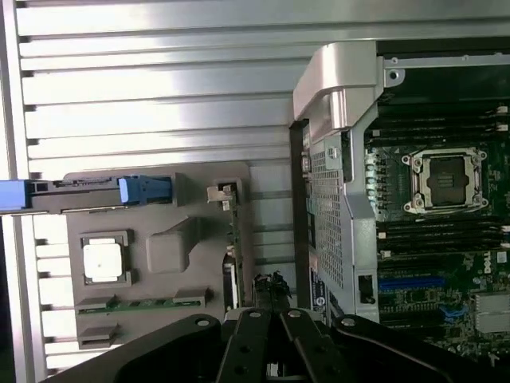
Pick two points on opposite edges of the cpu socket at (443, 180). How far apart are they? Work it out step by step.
True size ~ 8.4 cm
Opposite edges: (411, 182), (480, 179)
Apparent size = sqrt((480 - 411)**2 + (182 - 179)**2) = 69 px
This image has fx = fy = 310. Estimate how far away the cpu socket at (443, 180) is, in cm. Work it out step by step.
Depth = focal length * true size / apparent size = 310 * 8.4 / 69 = 37.7 cm
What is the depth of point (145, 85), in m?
0.38
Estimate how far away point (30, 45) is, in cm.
37.2
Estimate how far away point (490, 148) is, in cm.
36.8
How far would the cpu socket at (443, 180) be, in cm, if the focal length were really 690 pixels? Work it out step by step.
Depth = focal length * true size / apparent size = 690 * 8.4 / 69 = 84.0 cm
